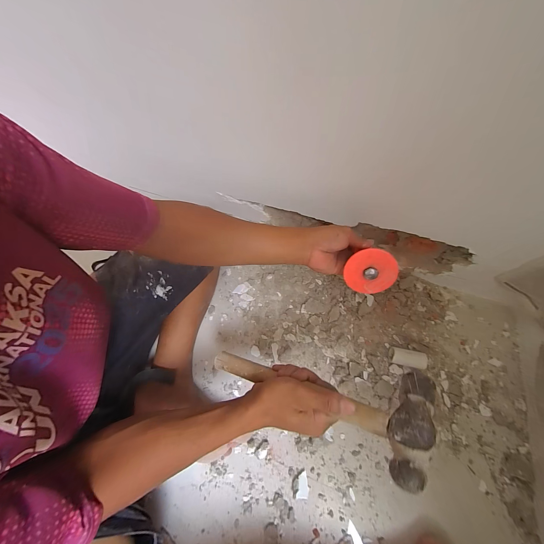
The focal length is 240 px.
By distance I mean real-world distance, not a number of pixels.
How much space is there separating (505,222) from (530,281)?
0.136m

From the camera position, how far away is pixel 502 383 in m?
0.470

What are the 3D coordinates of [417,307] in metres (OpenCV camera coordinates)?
(0.330, 0.080, 0.540)

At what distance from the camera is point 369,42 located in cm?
26.8

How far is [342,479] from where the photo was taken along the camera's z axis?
1.355 ft

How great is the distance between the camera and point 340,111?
0.355 metres

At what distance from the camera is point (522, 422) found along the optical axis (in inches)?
17.36

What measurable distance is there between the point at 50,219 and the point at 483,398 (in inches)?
28.44

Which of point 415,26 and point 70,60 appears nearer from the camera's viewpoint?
point 415,26

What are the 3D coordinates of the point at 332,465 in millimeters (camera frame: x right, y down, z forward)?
(108, 347, 422)

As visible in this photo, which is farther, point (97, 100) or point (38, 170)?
point (97, 100)

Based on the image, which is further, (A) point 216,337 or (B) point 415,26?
(A) point 216,337

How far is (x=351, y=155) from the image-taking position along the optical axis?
1.358ft

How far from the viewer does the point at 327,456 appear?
0.429m

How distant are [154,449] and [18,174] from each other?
31.8 centimetres

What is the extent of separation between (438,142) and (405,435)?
0.405 meters

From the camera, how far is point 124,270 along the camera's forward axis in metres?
0.471

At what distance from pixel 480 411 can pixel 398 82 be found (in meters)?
0.576

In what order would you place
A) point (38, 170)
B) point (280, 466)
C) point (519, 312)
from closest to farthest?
point (38, 170), point (280, 466), point (519, 312)

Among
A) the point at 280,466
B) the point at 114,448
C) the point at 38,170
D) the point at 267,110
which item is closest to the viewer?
the point at 38,170

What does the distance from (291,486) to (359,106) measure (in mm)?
622

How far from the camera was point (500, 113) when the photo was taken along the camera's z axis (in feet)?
1.041

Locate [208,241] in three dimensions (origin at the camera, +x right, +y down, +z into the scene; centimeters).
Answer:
(-9.6, -4.6, 35.7)
